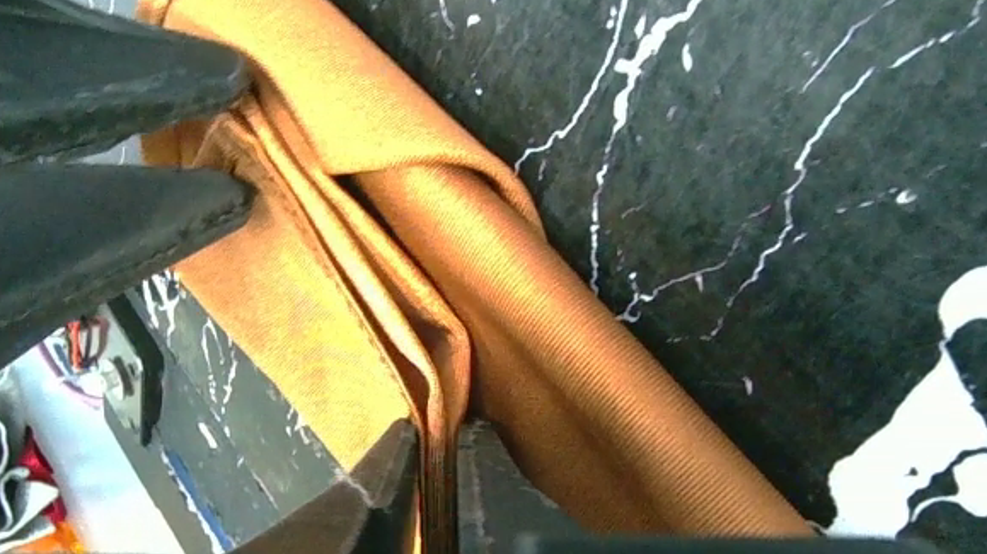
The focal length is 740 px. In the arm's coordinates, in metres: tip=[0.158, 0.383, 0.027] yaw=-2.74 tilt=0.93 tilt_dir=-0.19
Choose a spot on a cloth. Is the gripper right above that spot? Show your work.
Cloth: pixel (389, 288)
Where the gripper would land: (478, 414)
Error right in the picture: about -0.001 m
Error up in the picture: about 0.033 m
Picture right, in the arm's axes = (cos(yaw), sin(yaw)) = (cos(-2.74), sin(-2.74)) = (-0.920, -0.391)
Picture up, in the arm's axes = (-sin(yaw), cos(yaw)) = (0.391, -0.920)
Move = error right * picture right + error up * picture up = -0.001 * (-0.920, -0.391) + 0.033 * (0.391, -0.920) = (0.014, -0.030) m
Target = tip + move = (0.158, 0.383) + (0.014, -0.030) = (0.172, 0.353) m
Distance to move = sqrt(0.014^2 + (-0.030)^2) = 0.033 m
Lined up (within 0.02 m)? 0.033 >= 0.02, so no
